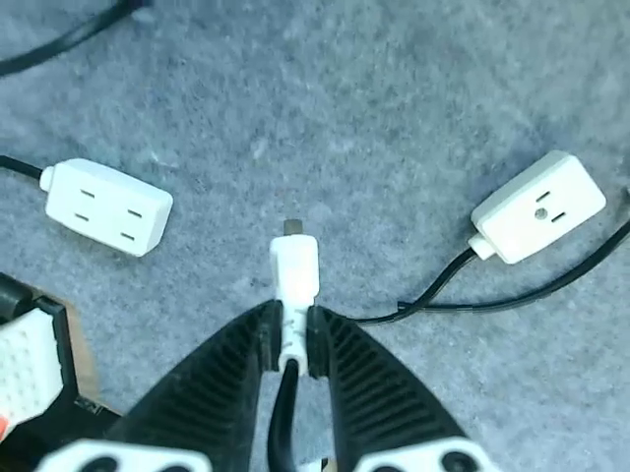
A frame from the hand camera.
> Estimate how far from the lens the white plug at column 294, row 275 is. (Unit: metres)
0.14 m
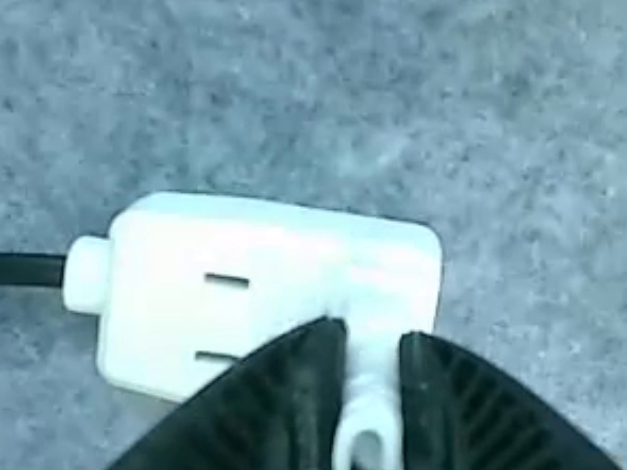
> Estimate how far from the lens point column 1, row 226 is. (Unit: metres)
0.15 m
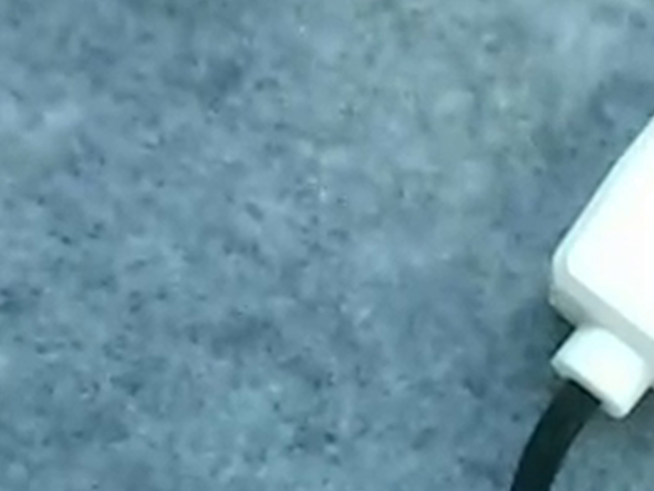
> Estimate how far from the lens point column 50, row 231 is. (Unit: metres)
0.16 m
